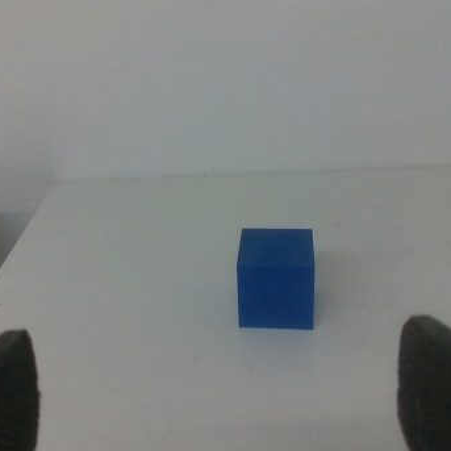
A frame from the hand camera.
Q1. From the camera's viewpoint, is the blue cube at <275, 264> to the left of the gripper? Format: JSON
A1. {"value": false}

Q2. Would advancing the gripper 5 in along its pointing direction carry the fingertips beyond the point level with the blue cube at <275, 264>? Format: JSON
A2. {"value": false}

